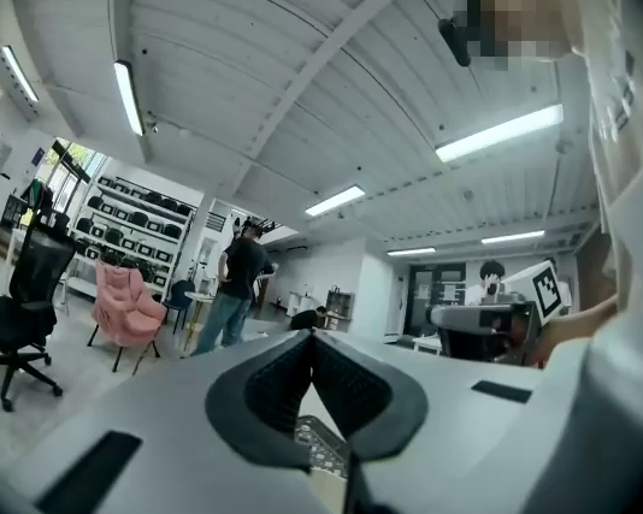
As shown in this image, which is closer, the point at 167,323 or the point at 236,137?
the point at 236,137

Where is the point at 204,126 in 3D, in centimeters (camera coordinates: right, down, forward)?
(-159.0, -175.8, 182.8)

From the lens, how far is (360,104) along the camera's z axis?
1.42 meters

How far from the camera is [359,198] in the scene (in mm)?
3153

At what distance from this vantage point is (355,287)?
4.50 m

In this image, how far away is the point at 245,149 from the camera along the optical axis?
2.28 meters

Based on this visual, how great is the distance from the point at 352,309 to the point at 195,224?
3.97m

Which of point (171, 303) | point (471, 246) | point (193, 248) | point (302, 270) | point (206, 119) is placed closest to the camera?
point (206, 119)

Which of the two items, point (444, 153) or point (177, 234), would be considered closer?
point (444, 153)

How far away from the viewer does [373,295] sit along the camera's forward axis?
15.665ft

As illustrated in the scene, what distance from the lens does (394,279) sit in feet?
17.80

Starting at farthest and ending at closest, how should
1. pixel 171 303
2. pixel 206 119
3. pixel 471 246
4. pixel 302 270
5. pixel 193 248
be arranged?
pixel 302 270
pixel 471 246
pixel 193 248
pixel 171 303
pixel 206 119

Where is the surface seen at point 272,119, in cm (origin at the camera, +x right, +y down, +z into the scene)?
(-50.3, -144.8, 157.0)

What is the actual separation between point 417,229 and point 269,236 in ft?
14.08

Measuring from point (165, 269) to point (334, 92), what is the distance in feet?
11.64

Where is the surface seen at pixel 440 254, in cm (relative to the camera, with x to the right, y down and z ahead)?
(346.9, -2.6, 484.6)

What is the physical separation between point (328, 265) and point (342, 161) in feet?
11.36

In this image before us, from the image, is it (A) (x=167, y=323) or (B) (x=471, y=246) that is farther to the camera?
(B) (x=471, y=246)

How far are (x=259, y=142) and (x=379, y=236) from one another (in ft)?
11.85

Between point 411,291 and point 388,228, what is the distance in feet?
9.91

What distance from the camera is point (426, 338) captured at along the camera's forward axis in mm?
2394

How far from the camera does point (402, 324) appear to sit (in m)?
5.67

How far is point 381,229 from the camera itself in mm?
4249
